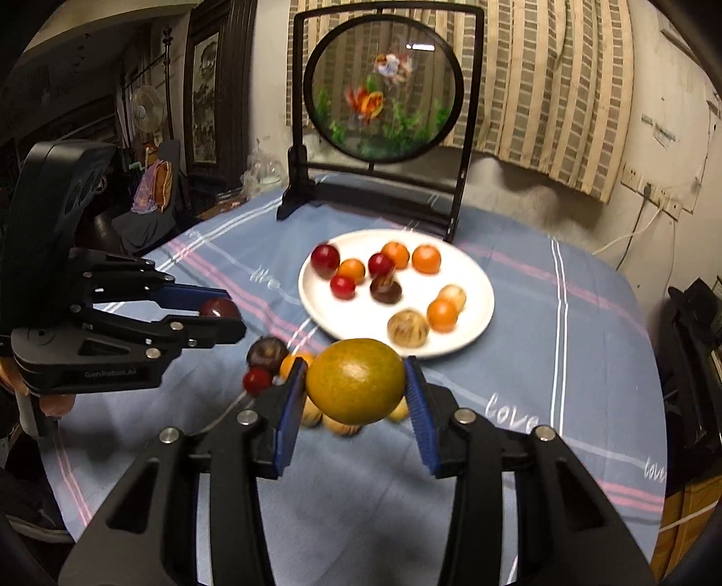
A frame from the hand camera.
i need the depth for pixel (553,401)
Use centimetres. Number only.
23.9
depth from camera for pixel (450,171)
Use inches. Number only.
39.7
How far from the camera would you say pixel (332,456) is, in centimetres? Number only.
21.5
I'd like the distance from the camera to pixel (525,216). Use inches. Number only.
37.0
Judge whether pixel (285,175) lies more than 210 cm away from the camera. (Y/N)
N.
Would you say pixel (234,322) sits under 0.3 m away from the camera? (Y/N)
Y.
